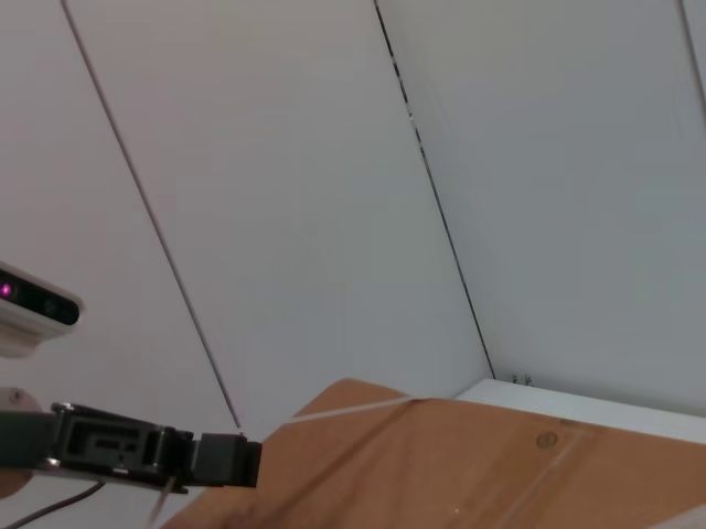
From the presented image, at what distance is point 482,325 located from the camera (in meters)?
1.094

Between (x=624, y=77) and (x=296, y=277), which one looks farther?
(x=296, y=277)

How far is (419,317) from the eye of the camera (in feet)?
3.410

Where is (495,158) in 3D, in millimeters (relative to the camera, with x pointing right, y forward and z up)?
(190, 938, 151)

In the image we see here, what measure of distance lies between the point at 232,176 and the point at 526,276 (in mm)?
442

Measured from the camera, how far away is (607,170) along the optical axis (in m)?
0.809

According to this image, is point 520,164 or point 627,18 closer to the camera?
point 627,18

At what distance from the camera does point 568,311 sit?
36.89 inches

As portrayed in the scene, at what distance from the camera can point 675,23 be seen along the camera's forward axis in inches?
27.20

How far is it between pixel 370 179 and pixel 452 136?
0.453ft

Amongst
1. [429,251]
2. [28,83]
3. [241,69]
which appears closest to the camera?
[28,83]

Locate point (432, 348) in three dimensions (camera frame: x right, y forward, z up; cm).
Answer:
(11.4, 105.4, -13.1)

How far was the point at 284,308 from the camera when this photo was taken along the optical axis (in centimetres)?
89.6

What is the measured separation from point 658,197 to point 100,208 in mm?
632

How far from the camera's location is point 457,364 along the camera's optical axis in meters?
1.084

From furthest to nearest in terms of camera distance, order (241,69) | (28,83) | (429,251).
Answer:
(429,251) > (241,69) > (28,83)

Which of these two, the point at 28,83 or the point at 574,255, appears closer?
the point at 28,83

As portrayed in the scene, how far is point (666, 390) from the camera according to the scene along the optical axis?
2.808ft

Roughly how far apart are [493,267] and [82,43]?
2.071ft

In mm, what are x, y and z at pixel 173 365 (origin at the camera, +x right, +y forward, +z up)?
(-224, 805, -119)

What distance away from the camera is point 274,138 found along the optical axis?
0.892 meters

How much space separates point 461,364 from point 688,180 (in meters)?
0.480

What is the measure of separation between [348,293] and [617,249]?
14.32 inches
